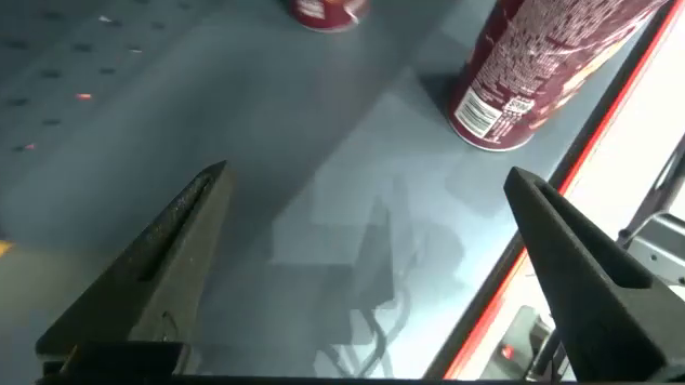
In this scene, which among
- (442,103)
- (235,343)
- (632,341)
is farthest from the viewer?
(442,103)

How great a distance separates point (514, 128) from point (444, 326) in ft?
0.426

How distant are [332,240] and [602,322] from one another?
16.2cm

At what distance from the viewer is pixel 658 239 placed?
37.9cm

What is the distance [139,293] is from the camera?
75 millimetres

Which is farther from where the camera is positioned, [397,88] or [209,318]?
[397,88]

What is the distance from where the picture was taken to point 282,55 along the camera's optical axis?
26.8 cm

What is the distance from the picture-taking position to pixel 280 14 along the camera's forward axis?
10.97 inches

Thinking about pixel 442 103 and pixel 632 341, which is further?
pixel 442 103

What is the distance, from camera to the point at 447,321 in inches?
8.56

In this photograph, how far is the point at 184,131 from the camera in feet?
0.814

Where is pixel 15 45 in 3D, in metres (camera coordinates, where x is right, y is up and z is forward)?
(-0.178, 0.080, 0.192)

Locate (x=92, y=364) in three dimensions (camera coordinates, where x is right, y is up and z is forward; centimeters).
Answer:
(-4.4, -3.1, 6.2)

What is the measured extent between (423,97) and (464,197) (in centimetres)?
7.9

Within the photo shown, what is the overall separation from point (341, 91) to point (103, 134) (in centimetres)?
17.0

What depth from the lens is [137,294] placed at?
7.4cm

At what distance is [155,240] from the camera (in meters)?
0.088

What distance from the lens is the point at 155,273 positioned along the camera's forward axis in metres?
0.083

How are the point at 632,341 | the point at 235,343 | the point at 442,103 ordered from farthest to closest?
the point at 442,103, the point at 235,343, the point at 632,341

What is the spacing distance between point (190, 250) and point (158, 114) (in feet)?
0.645

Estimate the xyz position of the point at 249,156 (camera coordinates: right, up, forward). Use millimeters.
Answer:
(-64, 25, 244)

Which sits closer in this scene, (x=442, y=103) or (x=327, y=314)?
(x=327, y=314)

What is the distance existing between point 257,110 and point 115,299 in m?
0.198
